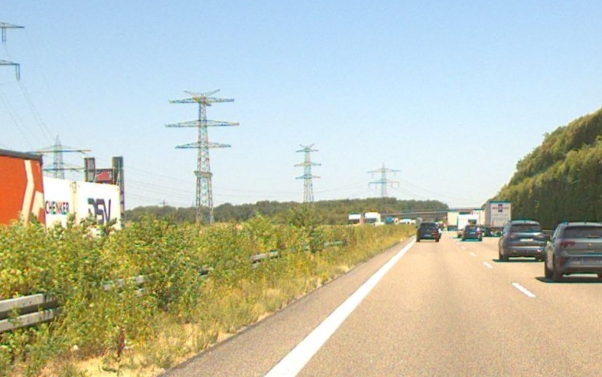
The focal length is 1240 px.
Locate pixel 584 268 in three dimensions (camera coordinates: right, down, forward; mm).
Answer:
(7221, 1936, 30904)

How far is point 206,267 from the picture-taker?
23176mm

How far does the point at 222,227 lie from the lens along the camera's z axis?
26.1 m

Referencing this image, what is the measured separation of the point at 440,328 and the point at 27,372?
709cm

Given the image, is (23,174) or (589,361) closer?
(589,361)

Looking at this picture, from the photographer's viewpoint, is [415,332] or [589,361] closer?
[589,361]

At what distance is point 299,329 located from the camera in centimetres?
1789

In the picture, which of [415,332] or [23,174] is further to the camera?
[23,174]

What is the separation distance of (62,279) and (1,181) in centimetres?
2254

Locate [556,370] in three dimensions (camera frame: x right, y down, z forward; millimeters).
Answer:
(2656, 1812, 12648)

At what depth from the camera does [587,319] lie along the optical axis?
19.7 meters

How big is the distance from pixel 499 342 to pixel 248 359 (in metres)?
3.64

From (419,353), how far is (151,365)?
3.27 meters

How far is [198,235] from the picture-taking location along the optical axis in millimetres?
24657

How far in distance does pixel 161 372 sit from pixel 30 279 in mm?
2044

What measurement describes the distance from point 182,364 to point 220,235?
39.5ft

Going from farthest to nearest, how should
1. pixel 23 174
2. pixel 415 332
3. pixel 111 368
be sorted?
pixel 23 174 → pixel 415 332 → pixel 111 368

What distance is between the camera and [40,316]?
1409 centimetres

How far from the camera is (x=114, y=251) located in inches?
721

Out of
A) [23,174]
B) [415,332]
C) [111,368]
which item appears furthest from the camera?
[23,174]

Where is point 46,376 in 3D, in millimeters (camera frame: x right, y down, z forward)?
(-2400, 1710, 12137)

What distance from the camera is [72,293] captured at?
14.0 metres

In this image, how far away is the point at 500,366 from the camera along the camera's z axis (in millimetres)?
13142
